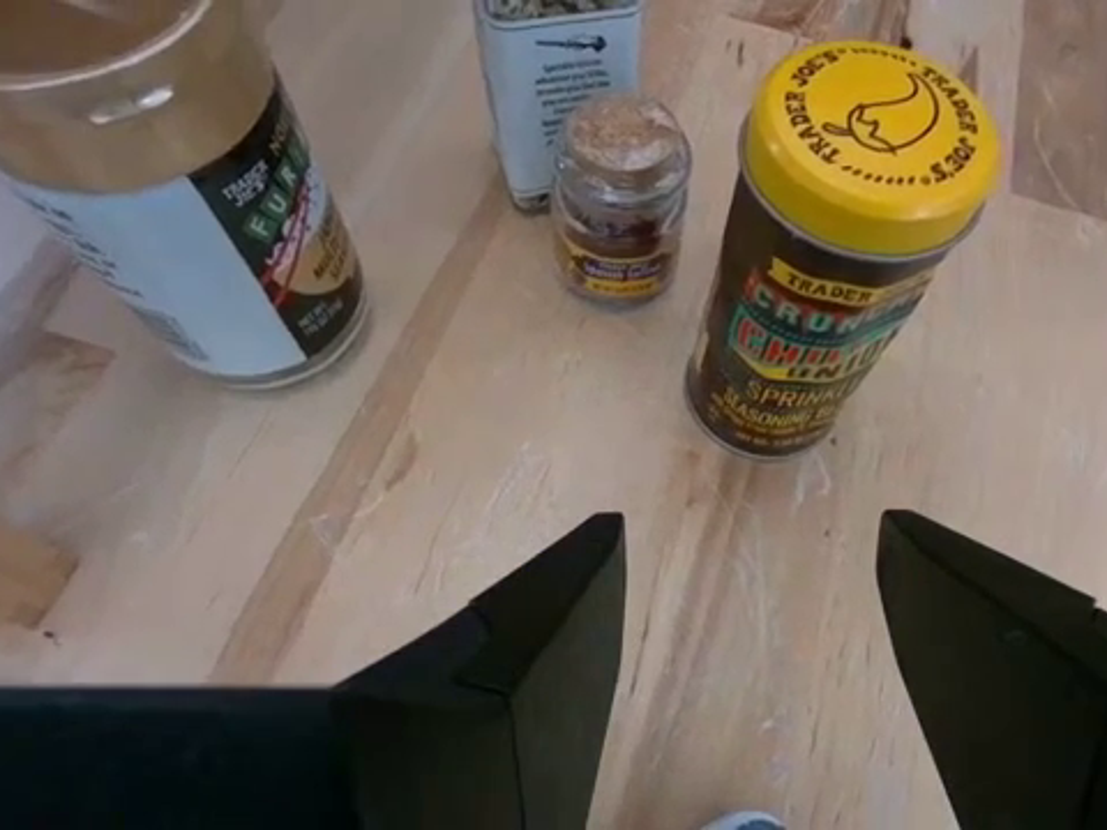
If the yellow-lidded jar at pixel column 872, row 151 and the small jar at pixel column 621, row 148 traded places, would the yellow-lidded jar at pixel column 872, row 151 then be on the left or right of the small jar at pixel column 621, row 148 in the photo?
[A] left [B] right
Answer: [A]
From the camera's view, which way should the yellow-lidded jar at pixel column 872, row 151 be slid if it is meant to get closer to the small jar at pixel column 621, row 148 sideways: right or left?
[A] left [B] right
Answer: [A]
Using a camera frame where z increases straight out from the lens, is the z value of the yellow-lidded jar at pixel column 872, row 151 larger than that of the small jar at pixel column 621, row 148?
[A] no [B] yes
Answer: [A]
